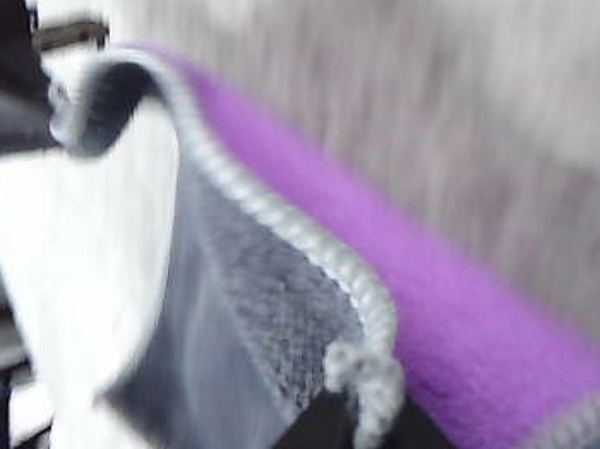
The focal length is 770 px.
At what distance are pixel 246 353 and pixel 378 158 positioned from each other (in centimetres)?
9.4

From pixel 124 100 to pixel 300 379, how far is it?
108 mm

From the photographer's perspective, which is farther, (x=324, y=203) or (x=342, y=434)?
(x=324, y=203)

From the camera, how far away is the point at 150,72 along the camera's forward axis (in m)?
0.213

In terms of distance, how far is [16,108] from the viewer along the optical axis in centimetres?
25.3

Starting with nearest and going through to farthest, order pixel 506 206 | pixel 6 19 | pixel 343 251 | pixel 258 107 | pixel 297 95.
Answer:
pixel 343 251 < pixel 506 206 < pixel 297 95 < pixel 258 107 < pixel 6 19

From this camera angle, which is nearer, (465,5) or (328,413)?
(328,413)

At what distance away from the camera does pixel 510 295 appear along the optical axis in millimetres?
152

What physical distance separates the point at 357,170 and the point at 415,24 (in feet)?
0.141

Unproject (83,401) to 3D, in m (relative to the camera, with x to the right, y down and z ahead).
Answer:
(-0.140, 0.115, 0.520)

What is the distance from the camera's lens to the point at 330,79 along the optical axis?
216mm

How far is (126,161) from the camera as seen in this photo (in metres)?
0.407

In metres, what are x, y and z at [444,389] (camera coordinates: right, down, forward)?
(0.024, 0.027, 0.125)

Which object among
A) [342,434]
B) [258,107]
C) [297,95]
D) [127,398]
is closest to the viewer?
[342,434]

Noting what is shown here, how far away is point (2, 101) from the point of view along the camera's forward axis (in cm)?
25.4

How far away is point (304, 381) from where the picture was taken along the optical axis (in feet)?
0.556

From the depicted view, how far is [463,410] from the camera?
120mm

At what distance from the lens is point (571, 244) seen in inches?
5.49

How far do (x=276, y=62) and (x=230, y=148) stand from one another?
5.9 cm

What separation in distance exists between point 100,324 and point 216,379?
8.07 inches

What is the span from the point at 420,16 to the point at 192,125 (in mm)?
58

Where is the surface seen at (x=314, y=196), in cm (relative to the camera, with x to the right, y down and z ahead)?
(0.4, -0.7, 19.1)

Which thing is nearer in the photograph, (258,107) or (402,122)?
(402,122)
